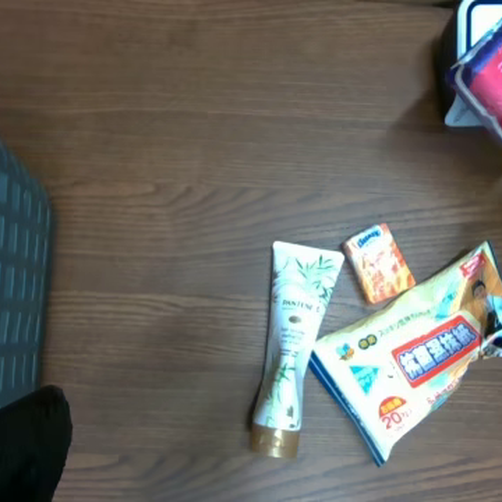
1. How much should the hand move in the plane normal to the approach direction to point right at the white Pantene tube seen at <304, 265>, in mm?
right 6, then down 152
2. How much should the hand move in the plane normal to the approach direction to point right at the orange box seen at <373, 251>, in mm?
right 79, then down 140
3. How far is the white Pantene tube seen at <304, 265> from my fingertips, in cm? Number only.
38.6
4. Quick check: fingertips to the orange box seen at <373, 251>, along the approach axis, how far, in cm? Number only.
36.4
